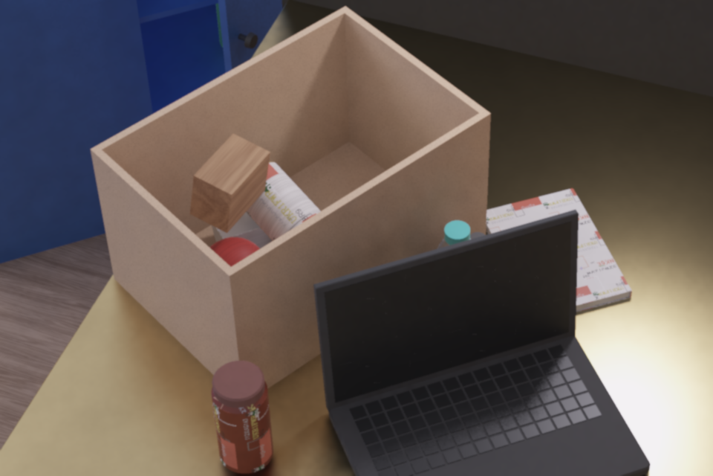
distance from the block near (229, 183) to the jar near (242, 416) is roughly 0.9 ft
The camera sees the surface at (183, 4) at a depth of 10.4 ft.
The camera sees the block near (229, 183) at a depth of 6.7 ft.
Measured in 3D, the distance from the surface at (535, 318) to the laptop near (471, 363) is 0.3 ft.
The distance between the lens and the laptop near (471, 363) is 6.8 ft.
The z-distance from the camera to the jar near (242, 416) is 6.3 ft.
